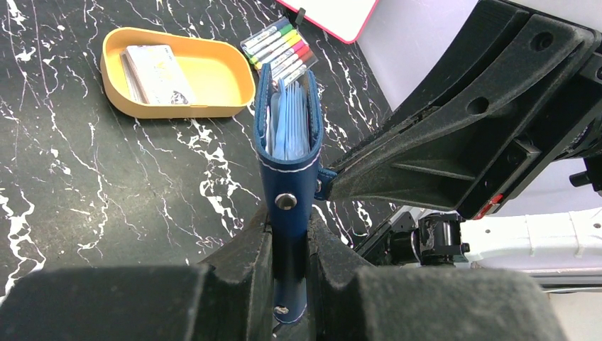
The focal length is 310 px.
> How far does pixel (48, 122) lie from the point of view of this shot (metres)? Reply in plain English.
In this image, the depth of pixel (48, 122) is roughly 0.317 m.
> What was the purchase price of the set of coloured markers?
The photo cannot show that.
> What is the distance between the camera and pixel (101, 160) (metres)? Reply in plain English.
The distance from the camera to pixel (101, 160) is 0.336 m.
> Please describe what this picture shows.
Black robotic grippers are positioned at a navy item with a metal snap and thin inserts, above a dark marbled surface bearing an orange tray and a set of coloured markers.
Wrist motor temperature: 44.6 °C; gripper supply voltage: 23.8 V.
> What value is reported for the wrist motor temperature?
The reported wrist motor temperature is 44.6 °C.
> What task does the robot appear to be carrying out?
The robot appears to be handling a navy item that resembles a card holder.
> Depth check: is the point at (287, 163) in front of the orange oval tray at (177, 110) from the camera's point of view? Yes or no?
Yes.
